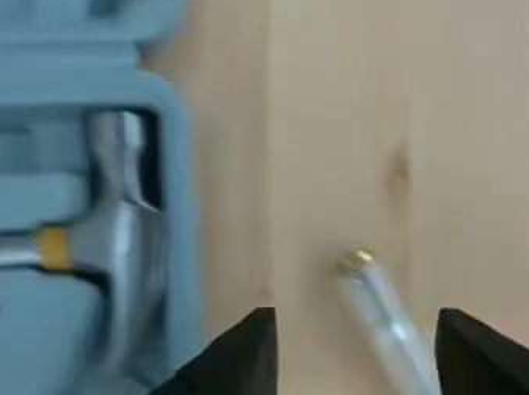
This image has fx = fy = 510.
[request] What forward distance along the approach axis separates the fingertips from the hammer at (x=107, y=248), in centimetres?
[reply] About 3.5cm along the axis.
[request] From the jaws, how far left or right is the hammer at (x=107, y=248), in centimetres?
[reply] It's 7.0cm left.
